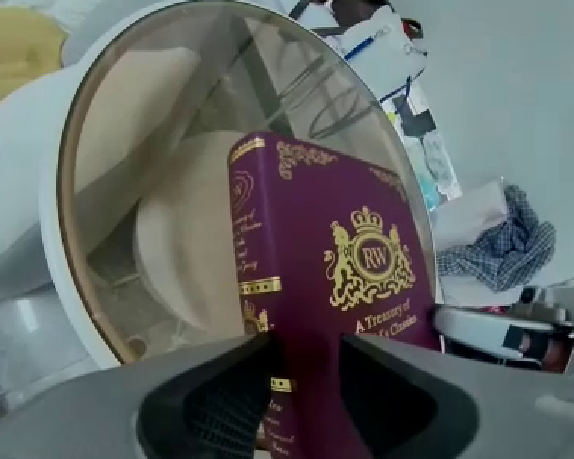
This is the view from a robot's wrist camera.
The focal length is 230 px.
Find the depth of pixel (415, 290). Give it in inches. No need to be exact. 6 inches, roughly.
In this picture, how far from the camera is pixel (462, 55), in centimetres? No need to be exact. I'd estimate 48 centimetres.
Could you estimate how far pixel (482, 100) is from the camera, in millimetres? It's roughly 488 millimetres from the lens.
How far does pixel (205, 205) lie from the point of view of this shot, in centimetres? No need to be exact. Somewhere near 43 centimetres.
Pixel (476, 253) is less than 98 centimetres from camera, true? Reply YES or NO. YES
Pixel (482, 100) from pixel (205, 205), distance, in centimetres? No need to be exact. ~82 centimetres
